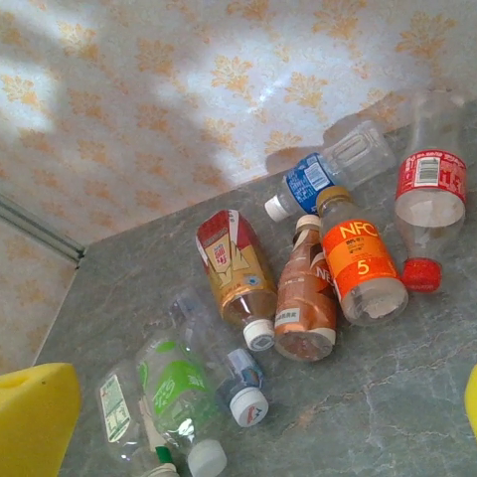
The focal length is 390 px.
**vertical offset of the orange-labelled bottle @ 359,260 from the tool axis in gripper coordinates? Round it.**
down: 0.10 m

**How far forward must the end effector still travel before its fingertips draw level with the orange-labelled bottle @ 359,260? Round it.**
0.23 m

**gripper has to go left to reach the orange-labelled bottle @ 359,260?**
no

